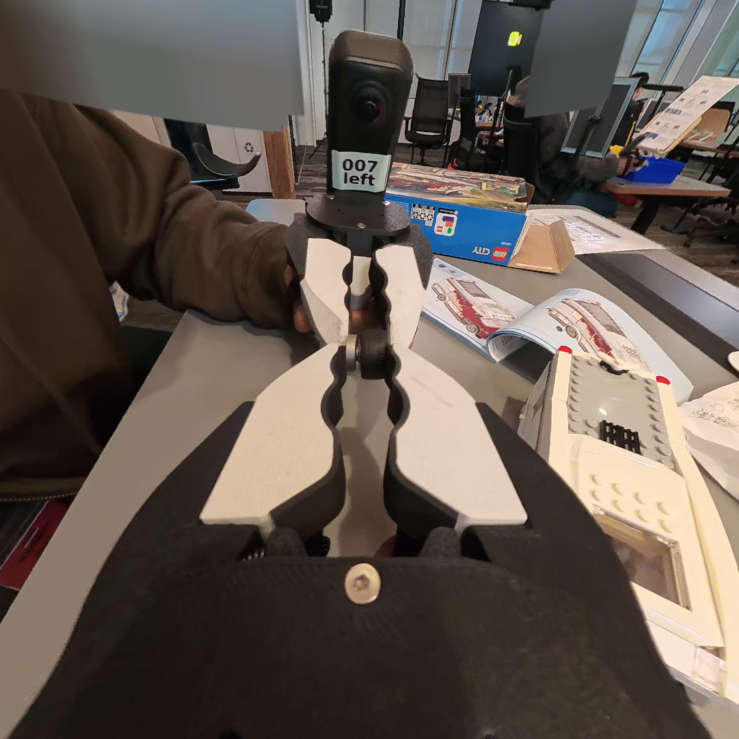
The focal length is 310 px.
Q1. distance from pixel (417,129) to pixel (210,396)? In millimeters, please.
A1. about 4870 mm

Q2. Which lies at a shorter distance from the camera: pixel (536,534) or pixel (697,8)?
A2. pixel (536,534)

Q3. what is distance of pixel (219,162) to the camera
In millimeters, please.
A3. about 546 mm

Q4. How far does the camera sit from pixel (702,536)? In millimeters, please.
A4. about 120 mm

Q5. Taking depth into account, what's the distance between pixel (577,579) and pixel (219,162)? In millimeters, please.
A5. about 702 mm

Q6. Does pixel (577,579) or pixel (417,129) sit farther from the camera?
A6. pixel (417,129)

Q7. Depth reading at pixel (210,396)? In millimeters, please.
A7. about 262 mm

